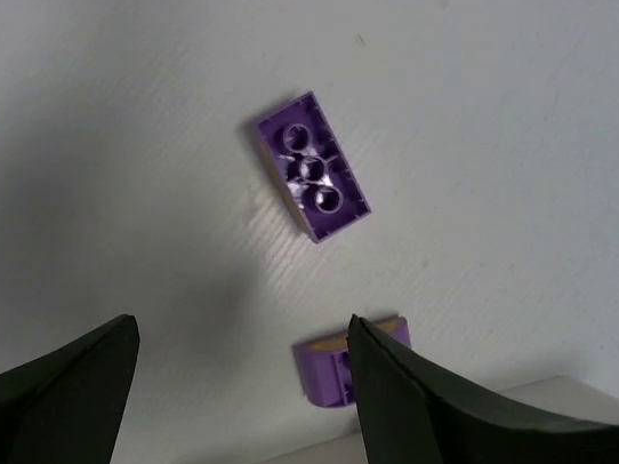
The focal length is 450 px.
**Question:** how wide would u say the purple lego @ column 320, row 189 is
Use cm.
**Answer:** Just about 3.3 cm.

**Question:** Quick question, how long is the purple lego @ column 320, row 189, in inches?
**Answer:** Around 2.4 in long.

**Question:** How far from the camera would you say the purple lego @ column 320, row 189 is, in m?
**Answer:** Estimated at 0.211 m.

